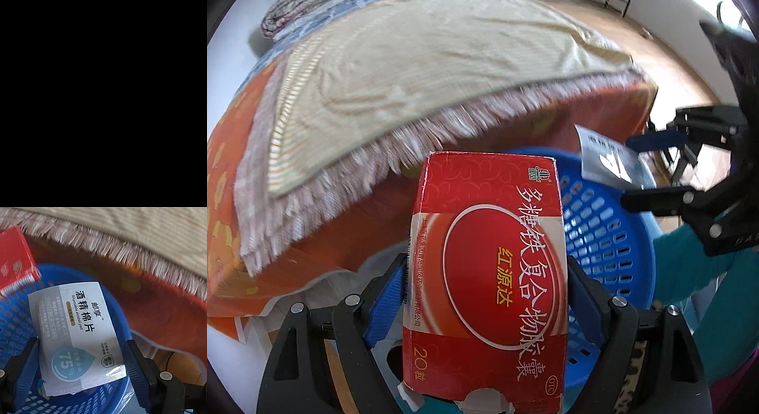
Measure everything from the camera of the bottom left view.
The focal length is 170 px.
**Question:** Estimate how far from the lens the round blue perforated plastic basket located at [1, 342] is. (Unit: inches)
**Answer:** Around 12 in.

**Question:** The flat grey-white foil alcohol-pad sachet located at [76, 339] less wide than 3 in? Yes or no?
**Answer:** Yes.

**Question:** Depth of the flat grey-white foil alcohol-pad sachet located at [76, 339] from the viewer? (Unit: inches)
**Answer:** Around 5 in.

